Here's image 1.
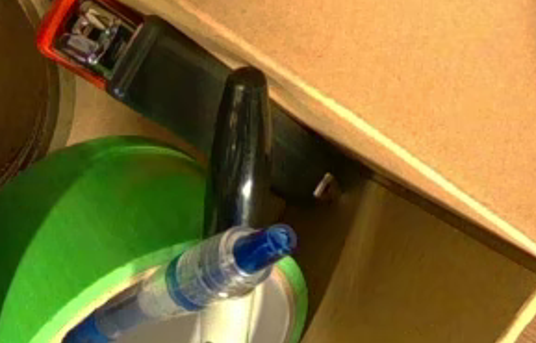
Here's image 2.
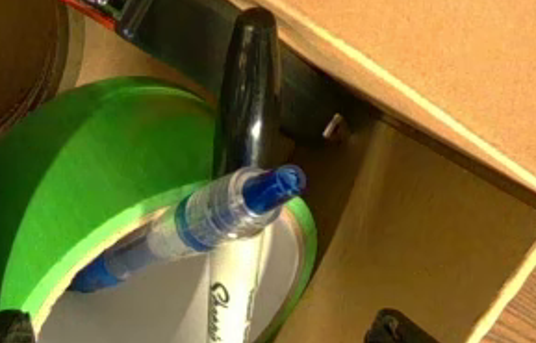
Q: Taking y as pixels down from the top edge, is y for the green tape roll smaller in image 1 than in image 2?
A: no
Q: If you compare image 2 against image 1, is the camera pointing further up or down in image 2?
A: down
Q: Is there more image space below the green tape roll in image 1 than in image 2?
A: no
